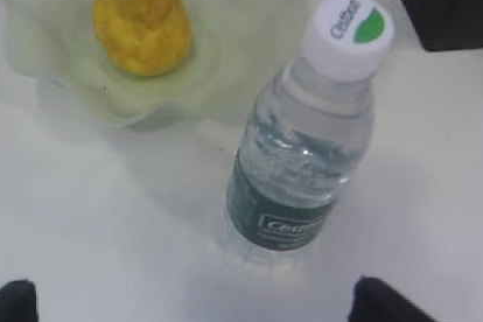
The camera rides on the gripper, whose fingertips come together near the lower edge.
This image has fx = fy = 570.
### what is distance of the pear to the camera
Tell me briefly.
Roughly 37.4cm from the viewpoint.

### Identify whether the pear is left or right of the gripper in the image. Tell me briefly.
Confirmed: left.

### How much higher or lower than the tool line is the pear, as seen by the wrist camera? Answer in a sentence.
It's 3.1cm up.

